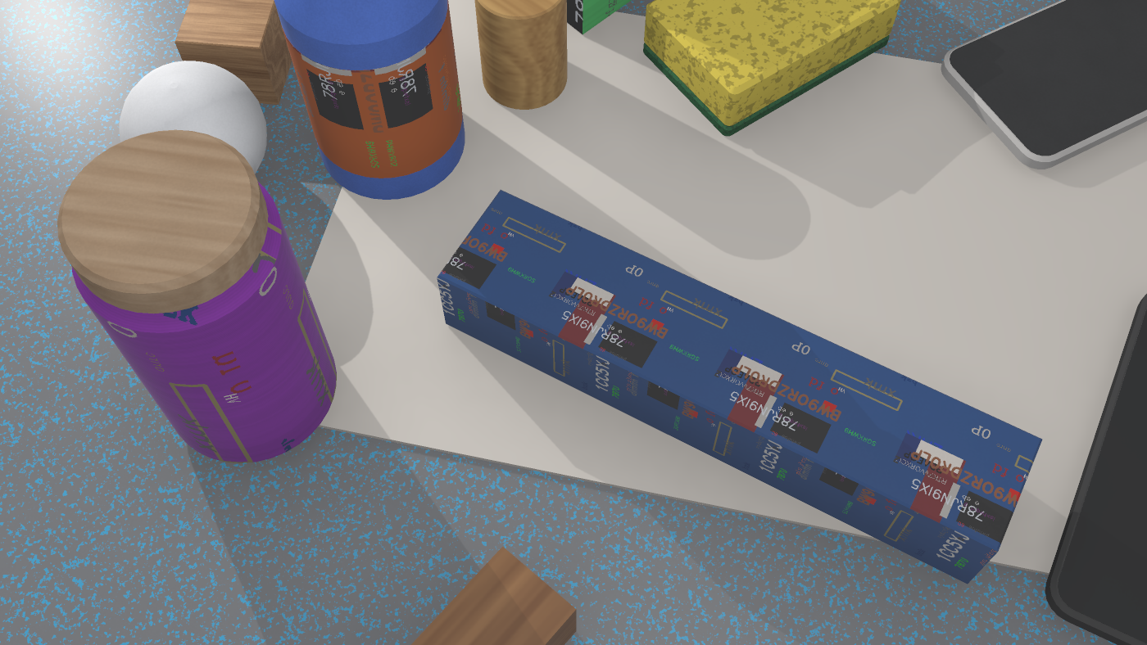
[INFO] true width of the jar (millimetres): 61
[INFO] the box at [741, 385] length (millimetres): 213
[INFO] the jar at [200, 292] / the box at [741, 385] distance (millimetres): 183
